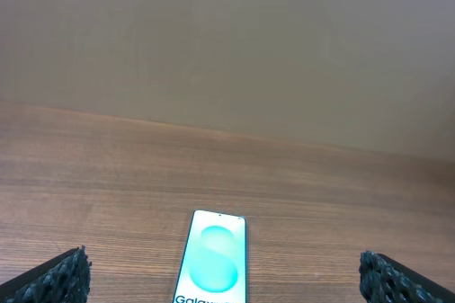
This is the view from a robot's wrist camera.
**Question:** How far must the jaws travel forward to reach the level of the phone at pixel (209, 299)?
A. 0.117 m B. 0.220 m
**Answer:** A

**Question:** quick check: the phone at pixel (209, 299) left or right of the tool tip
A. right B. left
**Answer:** B

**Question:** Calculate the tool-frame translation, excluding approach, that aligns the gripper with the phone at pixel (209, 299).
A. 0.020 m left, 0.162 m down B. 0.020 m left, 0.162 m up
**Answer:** A

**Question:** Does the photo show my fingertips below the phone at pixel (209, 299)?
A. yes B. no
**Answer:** B

